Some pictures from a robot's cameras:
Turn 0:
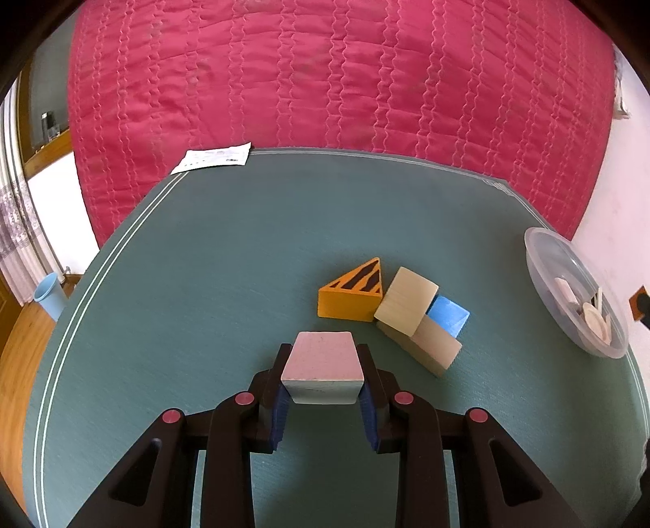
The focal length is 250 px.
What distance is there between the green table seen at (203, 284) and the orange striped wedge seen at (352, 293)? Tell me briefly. Just about 12.5 cm.
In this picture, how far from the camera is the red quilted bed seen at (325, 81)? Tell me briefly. That's 37.0 cm.
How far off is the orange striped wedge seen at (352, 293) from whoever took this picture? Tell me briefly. Depth: 15.8 cm.
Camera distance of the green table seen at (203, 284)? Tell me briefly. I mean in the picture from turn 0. It's 19.3 cm away.
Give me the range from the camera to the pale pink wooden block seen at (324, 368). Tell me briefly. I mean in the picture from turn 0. Close to 9.8 cm.
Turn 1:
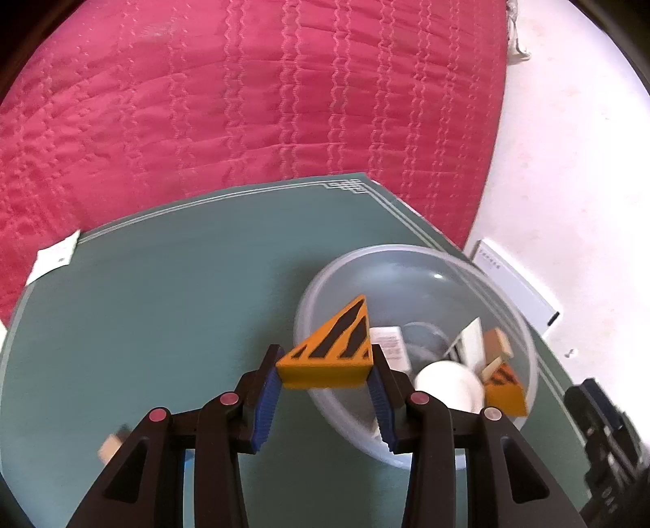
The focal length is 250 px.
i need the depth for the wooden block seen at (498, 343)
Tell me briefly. Close to 19.1 cm.
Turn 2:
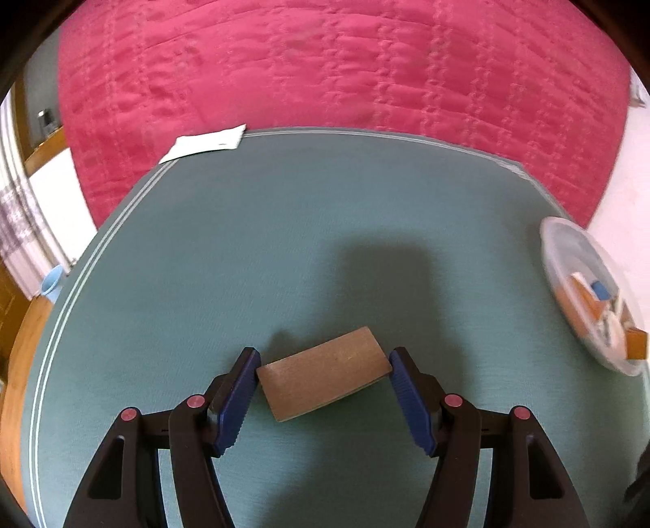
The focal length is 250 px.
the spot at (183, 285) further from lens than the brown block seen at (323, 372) Yes
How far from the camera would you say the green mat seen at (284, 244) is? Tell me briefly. Roughly 20.3 cm.
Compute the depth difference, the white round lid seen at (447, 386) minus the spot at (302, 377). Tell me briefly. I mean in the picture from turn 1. Depth difference is 6.1 cm.
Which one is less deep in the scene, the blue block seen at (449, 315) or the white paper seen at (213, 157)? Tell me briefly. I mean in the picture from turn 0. The nearer one is the blue block.
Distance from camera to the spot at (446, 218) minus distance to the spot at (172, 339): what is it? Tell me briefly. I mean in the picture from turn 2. The spot at (446, 218) is farther by 9.4 cm.
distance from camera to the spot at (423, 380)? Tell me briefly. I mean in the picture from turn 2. 8.3 cm or so.
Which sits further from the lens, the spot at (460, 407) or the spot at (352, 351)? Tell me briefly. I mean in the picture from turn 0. the spot at (460, 407)
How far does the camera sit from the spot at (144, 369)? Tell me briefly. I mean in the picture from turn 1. Approximately 17.2 cm.
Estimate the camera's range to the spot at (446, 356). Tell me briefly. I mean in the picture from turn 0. It's 14.8 cm away.
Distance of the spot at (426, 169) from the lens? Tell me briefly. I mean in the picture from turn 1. Somewhere near 56.9 cm.
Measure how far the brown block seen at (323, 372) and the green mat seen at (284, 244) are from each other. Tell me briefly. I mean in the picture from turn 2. Around 12.6 cm.
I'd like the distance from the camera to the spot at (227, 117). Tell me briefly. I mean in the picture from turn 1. 34.6 cm, roughly.
